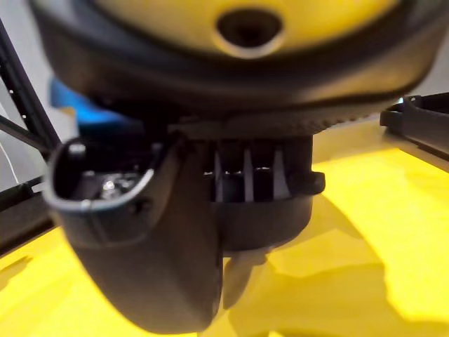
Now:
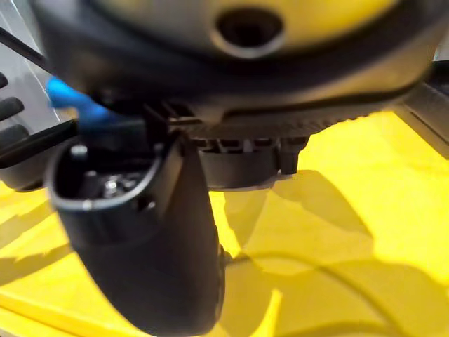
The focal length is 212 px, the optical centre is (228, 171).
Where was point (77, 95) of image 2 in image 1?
moved
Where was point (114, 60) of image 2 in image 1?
on the gripper
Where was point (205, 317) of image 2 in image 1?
on the gripper
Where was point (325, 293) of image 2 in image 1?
out of view
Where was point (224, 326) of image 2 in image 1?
out of view
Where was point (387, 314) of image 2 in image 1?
out of view
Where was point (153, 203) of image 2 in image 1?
on the gripper
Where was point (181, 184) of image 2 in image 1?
on the gripper
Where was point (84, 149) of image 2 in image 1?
on the gripper
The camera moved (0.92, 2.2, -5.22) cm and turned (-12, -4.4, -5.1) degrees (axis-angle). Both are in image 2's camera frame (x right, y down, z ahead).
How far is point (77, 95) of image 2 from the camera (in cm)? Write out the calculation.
Match in image 1: it moved, so can't triangulate
Depth by eye ≈ 5.5 cm
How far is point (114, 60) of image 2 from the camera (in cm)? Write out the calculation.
Match in image 1: it moves with the camera, so can't triangulate
Depth by eye ≈ 4.9 cm
